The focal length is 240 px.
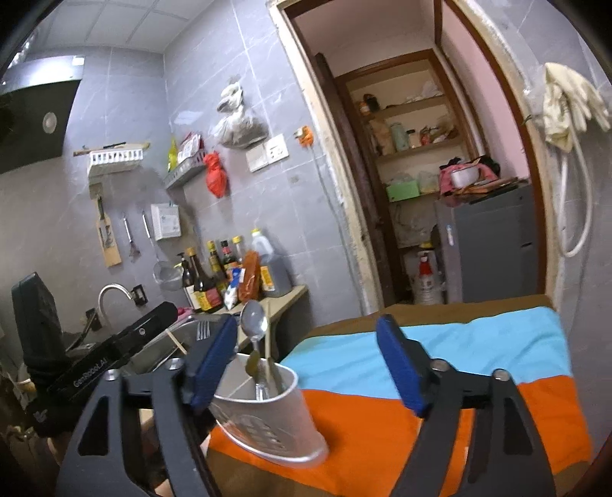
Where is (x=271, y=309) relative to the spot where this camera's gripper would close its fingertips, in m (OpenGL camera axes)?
(-0.104, -0.137, -0.615)

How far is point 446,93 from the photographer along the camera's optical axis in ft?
4.160

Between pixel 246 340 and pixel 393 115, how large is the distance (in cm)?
200.4

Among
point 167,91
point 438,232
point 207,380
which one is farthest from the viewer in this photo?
point 438,232

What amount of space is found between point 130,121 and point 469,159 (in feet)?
7.302

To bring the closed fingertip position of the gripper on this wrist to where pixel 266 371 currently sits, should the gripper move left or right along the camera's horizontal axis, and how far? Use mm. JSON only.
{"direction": "left", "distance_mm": 43}

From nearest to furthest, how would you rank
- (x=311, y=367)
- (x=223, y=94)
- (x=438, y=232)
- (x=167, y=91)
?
(x=311, y=367), (x=223, y=94), (x=167, y=91), (x=438, y=232)

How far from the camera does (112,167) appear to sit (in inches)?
26.20

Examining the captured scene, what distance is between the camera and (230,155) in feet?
2.828

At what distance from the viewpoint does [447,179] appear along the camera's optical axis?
1.344m

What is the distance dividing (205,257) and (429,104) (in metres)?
2.026

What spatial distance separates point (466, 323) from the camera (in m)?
0.317

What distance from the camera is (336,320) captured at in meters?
0.864

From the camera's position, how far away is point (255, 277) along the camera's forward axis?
2.680ft

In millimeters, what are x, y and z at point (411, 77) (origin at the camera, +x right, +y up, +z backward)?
(941, 1550, -1445)

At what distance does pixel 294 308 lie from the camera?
93.5cm

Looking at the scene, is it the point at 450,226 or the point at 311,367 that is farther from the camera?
the point at 450,226

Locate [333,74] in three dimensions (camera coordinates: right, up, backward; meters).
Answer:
(0.268, 1.614, -1.628)

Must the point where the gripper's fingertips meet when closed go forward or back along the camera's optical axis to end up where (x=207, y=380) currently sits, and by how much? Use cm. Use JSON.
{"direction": "back", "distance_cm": 5.4}

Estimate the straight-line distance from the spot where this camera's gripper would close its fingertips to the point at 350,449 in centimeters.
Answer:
21.3

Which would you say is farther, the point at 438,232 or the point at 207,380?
the point at 438,232

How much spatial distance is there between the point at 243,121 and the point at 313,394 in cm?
80.5

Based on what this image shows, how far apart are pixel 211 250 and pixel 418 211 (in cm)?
157.7

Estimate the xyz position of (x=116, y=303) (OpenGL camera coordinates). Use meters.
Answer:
(-0.730, -0.188, -0.686)

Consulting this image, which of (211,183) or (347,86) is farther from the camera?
(347,86)

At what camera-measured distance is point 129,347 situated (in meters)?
0.112

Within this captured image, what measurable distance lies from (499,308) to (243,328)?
426 millimetres
